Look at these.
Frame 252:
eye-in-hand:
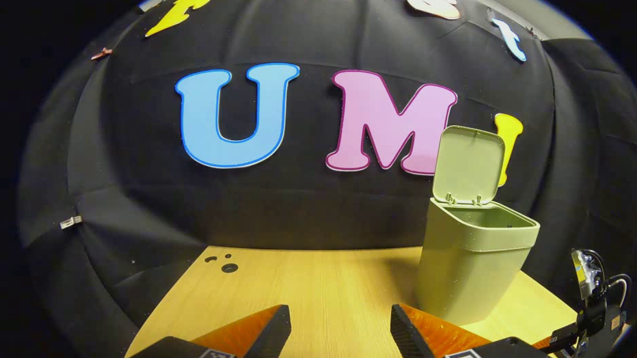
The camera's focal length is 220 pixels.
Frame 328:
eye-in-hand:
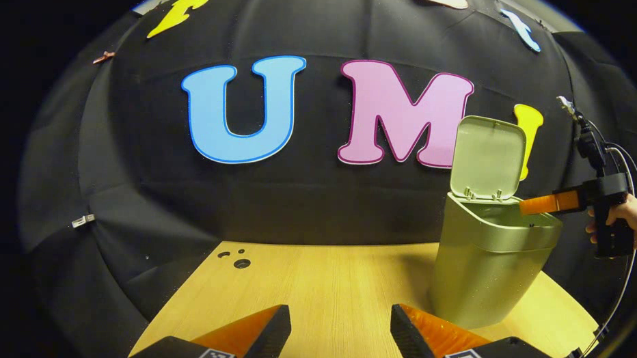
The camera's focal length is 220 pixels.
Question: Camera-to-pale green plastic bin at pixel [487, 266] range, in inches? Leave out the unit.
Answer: 9.3

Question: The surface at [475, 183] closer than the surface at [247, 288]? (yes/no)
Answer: yes

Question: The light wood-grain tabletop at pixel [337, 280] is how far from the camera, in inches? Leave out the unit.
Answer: 19.7

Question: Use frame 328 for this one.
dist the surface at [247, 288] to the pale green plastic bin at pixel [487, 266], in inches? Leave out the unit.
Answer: 21.0

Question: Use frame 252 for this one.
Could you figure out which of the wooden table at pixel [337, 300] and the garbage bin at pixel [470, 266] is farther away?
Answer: wooden table

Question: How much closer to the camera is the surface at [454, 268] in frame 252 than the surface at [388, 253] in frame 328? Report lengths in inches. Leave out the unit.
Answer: 12.5

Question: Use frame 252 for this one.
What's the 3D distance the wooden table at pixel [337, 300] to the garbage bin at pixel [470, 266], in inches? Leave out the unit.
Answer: 12.7

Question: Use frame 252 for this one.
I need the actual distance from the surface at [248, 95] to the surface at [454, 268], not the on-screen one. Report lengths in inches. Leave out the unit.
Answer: 24.0

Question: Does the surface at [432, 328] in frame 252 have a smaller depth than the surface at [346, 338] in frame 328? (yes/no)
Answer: yes

